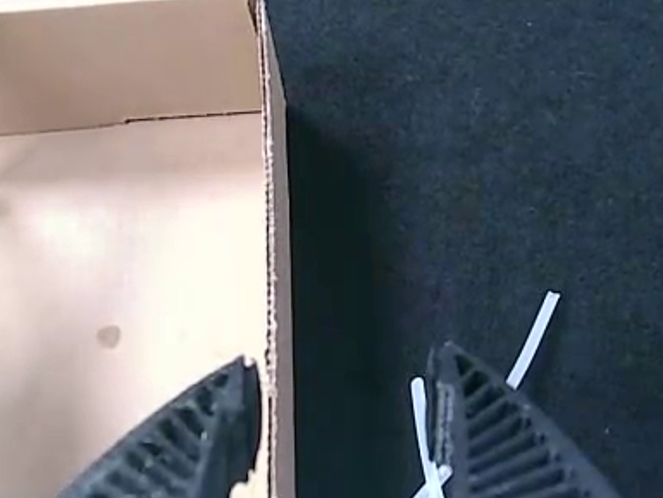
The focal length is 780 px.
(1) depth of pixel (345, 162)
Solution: Looks like 23.3 centimeters.
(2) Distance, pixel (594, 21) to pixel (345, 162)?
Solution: I get 9.1 centimeters.
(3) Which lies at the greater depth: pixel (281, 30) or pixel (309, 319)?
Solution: It's pixel (281, 30).
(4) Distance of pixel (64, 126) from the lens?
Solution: Close to 24.4 centimeters.
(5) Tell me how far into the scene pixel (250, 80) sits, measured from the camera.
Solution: Roughly 22.7 centimeters.
